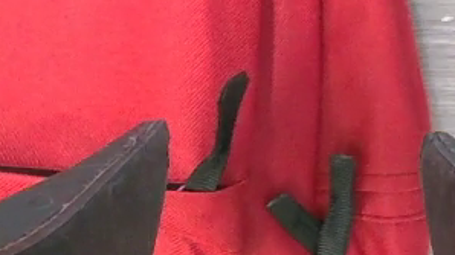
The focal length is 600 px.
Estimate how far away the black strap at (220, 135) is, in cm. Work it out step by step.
Physical span ≈ 4.5 cm
Edge pixels: (199, 190), (245, 73)
Span in pixels = √((245 − 199)² + (190 − 73)²) = 126 px
Distance = focal length × physical span / span in pixels = 600 × 4.5 / 126 = 21.4 cm
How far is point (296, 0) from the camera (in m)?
0.240
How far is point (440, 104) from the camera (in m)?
0.287
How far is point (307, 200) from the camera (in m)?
0.240
